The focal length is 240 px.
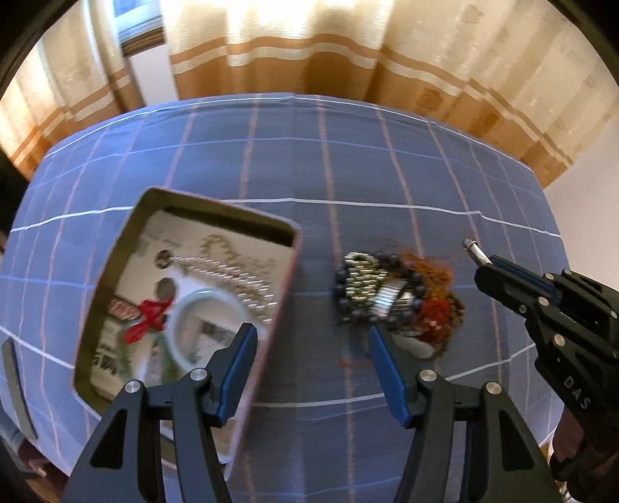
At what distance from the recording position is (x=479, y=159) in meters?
0.303

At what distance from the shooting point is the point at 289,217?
22.0 centimetres

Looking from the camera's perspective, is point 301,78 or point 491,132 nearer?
point 301,78

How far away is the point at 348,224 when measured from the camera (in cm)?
22.6

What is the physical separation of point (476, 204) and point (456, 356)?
0.674ft

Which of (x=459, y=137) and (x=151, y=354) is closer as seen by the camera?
(x=151, y=354)

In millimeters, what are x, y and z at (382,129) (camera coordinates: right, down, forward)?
(98, -191, 281)

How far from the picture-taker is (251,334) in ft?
0.346

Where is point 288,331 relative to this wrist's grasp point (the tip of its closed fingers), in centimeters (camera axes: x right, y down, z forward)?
(-1.9, 1.8, 5.5)

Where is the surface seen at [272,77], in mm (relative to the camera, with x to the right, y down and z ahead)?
(-105, -505, 482)

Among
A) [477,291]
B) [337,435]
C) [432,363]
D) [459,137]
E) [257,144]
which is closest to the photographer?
[337,435]

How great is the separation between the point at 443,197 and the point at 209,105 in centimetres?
33.8

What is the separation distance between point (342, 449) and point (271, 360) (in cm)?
10.0

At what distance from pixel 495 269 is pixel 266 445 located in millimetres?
205

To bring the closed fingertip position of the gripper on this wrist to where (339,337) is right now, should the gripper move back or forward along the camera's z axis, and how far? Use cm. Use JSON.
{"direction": "forward", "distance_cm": 5.9}

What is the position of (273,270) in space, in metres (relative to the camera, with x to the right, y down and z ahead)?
(-0.032, 0.004, 0.197)

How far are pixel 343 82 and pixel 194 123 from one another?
1.696ft

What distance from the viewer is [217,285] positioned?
189 mm

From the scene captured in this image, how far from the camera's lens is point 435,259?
22.4 cm

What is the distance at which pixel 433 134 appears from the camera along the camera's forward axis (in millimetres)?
297

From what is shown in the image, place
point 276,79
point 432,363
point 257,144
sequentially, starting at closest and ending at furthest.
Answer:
point 432,363
point 257,144
point 276,79

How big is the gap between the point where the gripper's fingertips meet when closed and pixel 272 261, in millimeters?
85

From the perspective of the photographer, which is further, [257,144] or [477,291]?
[257,144]

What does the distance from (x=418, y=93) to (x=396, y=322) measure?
70.6 centimetres

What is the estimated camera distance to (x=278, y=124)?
259mm

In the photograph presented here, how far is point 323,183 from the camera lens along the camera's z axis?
0.781ft

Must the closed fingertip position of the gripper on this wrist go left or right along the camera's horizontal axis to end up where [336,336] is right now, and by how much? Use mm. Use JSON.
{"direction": "right", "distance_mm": 20}
